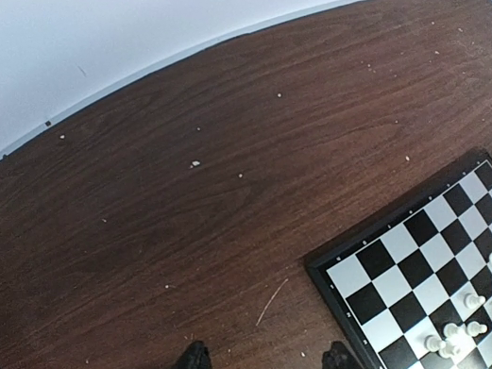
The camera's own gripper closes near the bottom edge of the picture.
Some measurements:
distance, fingertips to the white pawn at pixel (474, 301): 28.5 cm
claw tip to the chessboard at pixel (397, 281) distance: 23.6 cm
